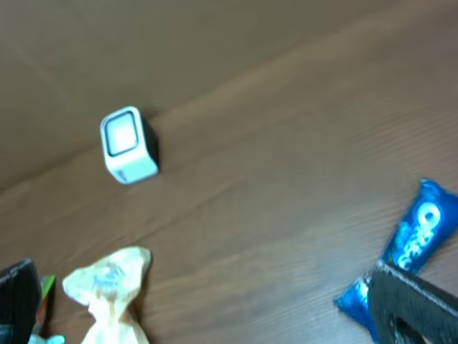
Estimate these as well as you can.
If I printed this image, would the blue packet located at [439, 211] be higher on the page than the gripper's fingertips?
Yes.
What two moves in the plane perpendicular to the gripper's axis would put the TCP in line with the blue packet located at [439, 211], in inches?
Go 10.4 inches right and 5.7 inches down.
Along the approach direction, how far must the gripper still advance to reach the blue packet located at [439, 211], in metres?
Roughly 0.247 metres ahead of the tips.
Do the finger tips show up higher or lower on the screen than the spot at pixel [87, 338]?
The finger tips are higher in the picture.
